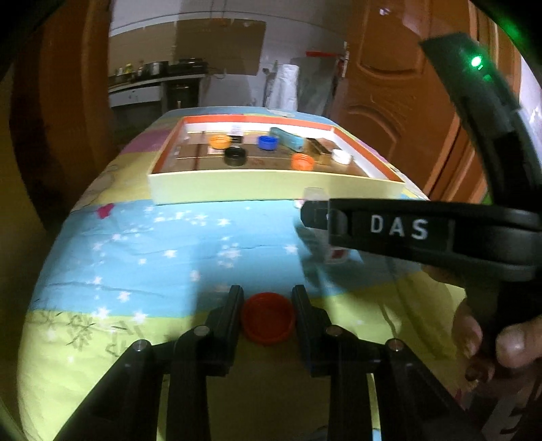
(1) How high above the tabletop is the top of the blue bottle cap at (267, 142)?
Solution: 2.0 centimetres
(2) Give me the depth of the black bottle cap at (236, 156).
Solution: 23.3 centimetres
